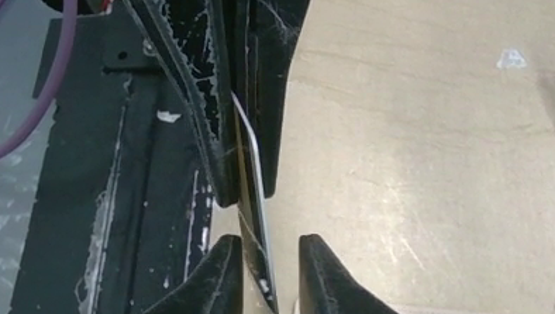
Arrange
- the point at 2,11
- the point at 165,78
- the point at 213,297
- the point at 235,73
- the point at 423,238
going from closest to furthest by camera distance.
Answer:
1. the point at 213,297
2. the point at 235,73
3. the point at 423,238
4. the point at 165,78
5. the point at 2,11

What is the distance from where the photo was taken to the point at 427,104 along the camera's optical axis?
1.213ft

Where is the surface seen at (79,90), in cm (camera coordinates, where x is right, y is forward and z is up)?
(-13.0, 40.4, 4.3)

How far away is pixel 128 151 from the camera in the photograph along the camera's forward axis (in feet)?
1.245

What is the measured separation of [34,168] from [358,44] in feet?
0.720

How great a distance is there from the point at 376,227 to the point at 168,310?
0.256 metres

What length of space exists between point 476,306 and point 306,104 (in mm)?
155

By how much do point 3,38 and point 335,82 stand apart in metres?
0.239

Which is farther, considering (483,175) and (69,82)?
(69,82)

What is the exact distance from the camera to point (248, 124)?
5.50 inches

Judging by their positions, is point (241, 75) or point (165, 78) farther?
point (165, 78)

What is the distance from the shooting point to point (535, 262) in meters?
0.318

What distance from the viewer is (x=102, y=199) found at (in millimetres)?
365

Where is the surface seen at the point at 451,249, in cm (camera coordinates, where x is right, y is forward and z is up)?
(9.3, 32.7, -5.0)

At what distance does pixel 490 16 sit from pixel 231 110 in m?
0.303

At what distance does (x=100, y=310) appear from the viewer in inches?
13.14

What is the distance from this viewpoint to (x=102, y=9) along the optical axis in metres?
0.434

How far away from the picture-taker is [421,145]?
358mm

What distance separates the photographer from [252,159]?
0.145m

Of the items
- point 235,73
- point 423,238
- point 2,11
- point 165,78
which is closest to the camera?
point 235,73

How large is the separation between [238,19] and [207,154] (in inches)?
1.40

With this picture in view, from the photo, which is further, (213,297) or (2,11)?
(2,11)

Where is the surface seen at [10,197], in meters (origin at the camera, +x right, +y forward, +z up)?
(-0.165, 0.375, -0.025)
